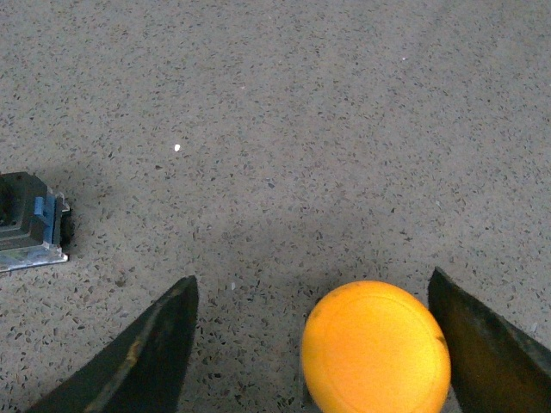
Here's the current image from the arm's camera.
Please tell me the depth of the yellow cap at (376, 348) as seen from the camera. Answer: 3 in
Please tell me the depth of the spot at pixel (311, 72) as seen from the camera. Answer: 10 in
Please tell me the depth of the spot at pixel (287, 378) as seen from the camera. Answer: 6 in
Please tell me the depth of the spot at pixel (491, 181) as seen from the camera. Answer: 8 in
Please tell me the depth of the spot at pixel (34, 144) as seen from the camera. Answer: 7 in
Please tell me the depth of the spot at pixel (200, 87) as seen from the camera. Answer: 9 in
